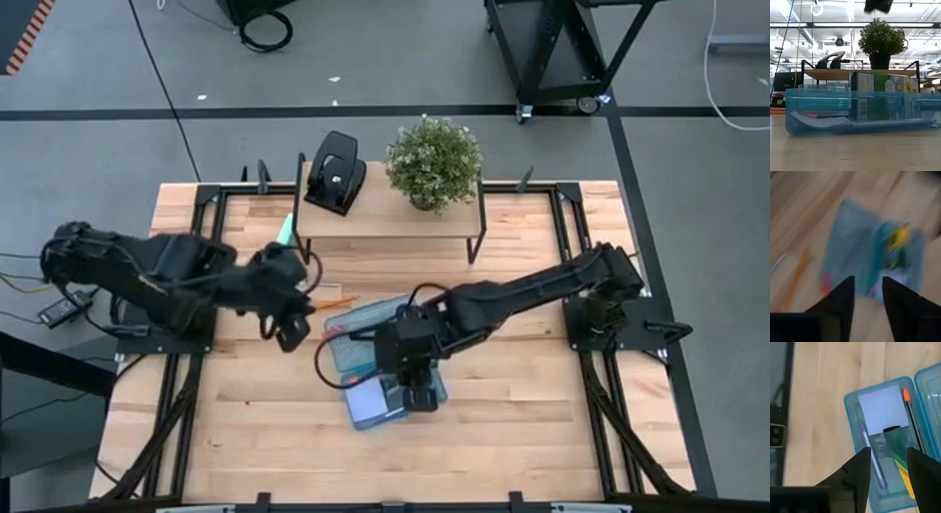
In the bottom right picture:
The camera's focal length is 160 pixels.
end effector lateral offset to the yellow-green crayon box at pixel x=899, y=451 (cm; count right as positive): 2.2
forward reach from the jaw tips to the yellow-green crayon box at pixel x=899, y=451 (cm): 9.7
